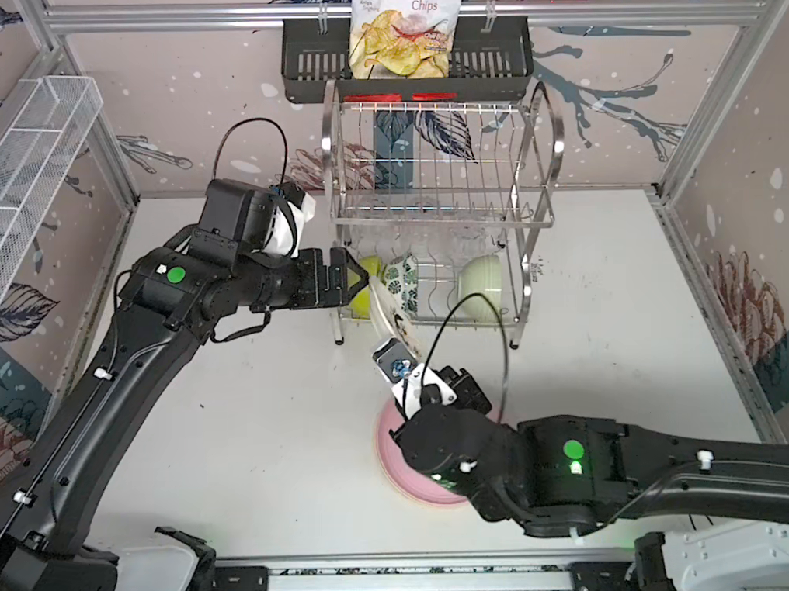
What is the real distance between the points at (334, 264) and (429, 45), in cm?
44.0
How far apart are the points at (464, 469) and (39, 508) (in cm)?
30.4
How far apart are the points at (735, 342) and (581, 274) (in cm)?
30.1
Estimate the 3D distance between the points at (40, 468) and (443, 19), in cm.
77.6
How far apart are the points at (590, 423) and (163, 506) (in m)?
0.697
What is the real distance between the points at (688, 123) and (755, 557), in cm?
86.3
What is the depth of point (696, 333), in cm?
102.1
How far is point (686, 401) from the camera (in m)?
0.920
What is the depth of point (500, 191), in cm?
106.0
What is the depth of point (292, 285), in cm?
61.6
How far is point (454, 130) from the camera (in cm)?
118.2
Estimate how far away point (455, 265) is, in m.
1.041
